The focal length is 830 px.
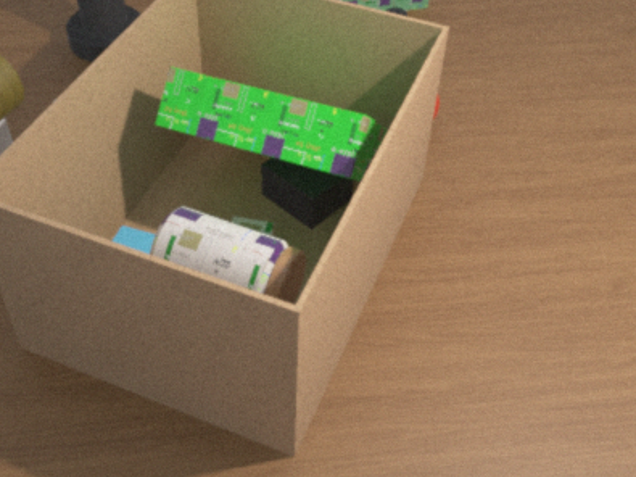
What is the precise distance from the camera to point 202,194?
98.3cm

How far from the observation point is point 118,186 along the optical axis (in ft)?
2.981

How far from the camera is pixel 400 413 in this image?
799mm

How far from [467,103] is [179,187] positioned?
16.14 inches

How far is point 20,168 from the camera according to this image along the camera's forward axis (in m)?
0.725

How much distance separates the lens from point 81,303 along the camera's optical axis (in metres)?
0.719

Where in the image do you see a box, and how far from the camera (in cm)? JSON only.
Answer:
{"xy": [305, 190], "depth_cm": 92.0}

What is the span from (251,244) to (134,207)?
11.60 inches

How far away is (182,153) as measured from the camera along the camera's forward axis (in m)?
1.029

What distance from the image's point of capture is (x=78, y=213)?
845mm

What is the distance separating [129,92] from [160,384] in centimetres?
31.1

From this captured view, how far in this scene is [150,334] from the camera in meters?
0.709

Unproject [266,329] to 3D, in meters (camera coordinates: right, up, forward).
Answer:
(-0.040, -0.070, 0.634)

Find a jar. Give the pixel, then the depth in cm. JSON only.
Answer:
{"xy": [231, 253], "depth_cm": 71.1}

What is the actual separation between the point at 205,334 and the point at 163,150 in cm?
37.6

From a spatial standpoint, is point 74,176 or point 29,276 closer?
point 29,276

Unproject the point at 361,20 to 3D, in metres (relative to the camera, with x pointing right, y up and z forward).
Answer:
(0.047, 0.234, 0.881)
